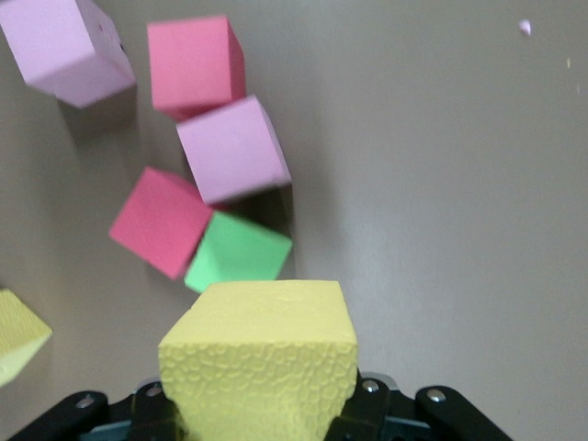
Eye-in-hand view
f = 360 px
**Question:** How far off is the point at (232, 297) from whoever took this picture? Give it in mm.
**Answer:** Looks like 137 millimeters.

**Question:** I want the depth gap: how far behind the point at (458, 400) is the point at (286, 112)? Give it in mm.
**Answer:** Close to 203 millimeters.

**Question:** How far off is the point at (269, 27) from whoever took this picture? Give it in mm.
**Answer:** Approximately 305 millimeters.

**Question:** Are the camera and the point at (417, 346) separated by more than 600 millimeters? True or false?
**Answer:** false

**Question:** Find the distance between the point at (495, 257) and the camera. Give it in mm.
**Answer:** 300 millimeters or so.

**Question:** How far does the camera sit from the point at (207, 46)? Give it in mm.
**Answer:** Approximately 251 millimeters.

